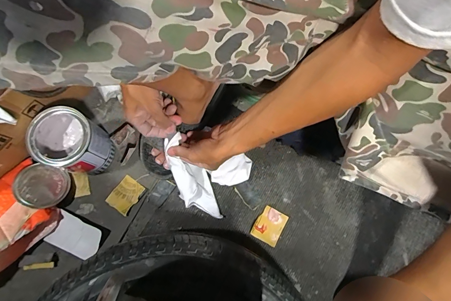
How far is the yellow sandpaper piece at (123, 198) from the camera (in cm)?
59.1
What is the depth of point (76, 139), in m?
0.494
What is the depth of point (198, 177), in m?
0.503
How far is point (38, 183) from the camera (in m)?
0.560
